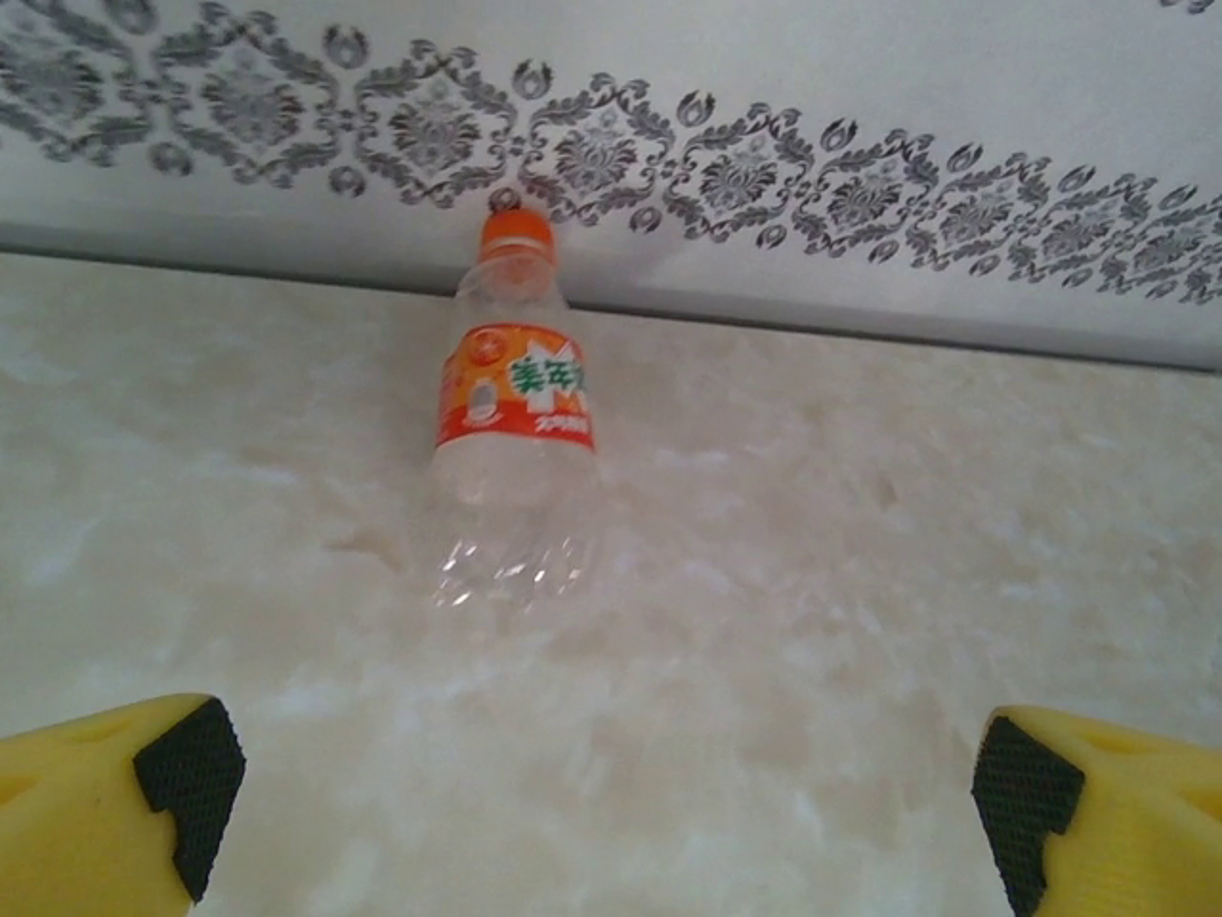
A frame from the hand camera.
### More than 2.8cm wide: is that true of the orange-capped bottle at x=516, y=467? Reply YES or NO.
YES

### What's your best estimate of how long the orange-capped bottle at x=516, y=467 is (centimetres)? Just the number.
15.3

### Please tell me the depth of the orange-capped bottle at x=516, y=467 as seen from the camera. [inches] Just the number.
9.6

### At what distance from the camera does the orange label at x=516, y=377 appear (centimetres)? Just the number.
24.7

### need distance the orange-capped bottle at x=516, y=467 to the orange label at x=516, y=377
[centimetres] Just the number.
3.0

